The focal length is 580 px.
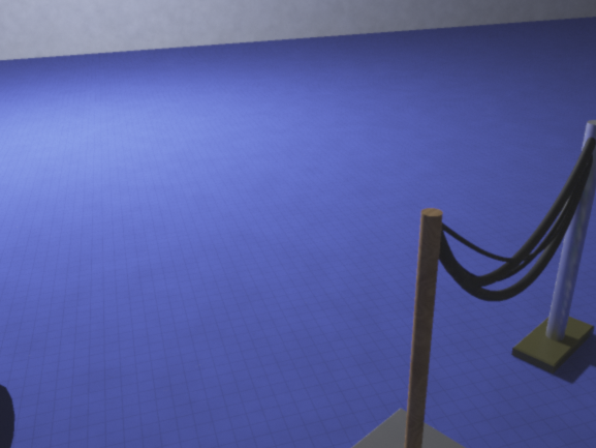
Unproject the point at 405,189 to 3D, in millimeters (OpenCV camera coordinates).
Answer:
(239, -75, 1295)

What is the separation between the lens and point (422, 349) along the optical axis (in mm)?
501

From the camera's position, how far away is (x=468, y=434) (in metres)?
0.631

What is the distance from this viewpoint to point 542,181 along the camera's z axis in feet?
4.318

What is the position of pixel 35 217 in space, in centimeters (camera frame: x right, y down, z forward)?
(-54.9, -1.2, 121.4)

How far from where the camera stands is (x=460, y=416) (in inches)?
25.81

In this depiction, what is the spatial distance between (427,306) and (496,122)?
1.432 m

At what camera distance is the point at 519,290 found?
61.6 cm

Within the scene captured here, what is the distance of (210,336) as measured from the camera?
0.810 meters

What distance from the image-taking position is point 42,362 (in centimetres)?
76.8

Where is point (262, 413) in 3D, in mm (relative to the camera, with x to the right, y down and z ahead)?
(-41, 221, 669)

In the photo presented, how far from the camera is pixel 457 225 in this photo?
112.1cm

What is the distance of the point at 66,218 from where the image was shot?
1205 millimetres
